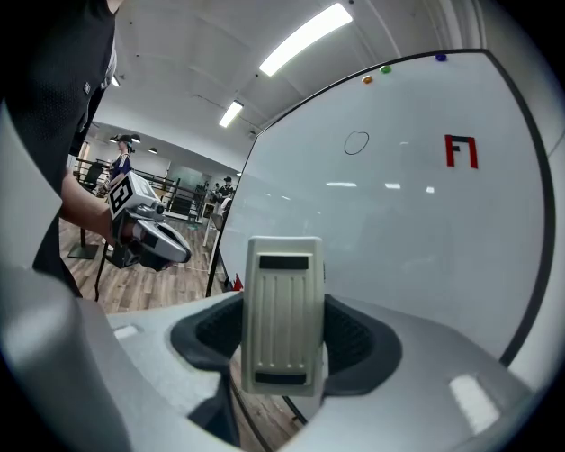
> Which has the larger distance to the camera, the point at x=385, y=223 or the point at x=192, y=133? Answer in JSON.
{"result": "point at x=192, y=133"}
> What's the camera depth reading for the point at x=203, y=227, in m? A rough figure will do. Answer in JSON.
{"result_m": 4.3}
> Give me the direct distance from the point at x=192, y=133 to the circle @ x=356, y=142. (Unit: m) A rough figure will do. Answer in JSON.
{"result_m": 5.2}
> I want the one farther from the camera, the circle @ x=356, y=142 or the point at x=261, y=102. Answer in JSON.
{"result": "point at x=261, y=102"}
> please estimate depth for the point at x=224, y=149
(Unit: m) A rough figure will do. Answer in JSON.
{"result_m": 4.1}
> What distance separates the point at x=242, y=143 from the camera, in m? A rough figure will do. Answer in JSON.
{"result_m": 4.3}
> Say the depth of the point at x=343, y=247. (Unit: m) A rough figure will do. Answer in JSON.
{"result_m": 0.2}
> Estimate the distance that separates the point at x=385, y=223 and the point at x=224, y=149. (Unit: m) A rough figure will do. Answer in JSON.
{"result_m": 5.2}
